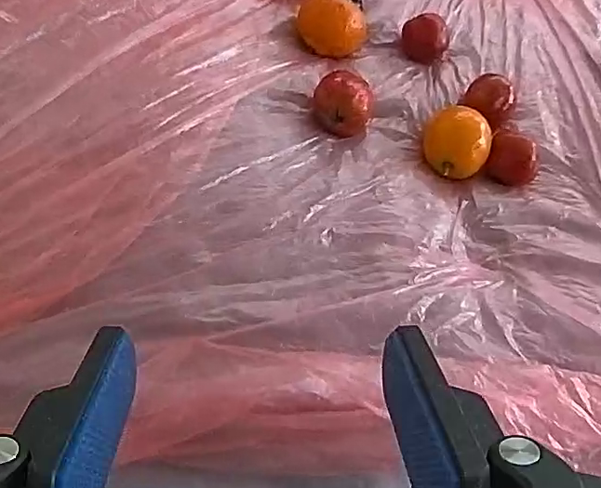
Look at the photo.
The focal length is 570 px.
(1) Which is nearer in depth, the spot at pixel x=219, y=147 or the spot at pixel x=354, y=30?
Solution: The spot at pixel x=219, y=147.
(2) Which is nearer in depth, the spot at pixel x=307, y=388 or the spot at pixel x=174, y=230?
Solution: The spot at pixel x=307, y=388.
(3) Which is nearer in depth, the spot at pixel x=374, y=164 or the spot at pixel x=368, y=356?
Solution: The spot at pixel x=368, y=356.
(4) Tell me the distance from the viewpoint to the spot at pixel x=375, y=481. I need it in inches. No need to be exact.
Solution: 8 inches.
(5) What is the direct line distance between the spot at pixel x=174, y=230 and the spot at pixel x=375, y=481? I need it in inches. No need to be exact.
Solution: 5 inches.
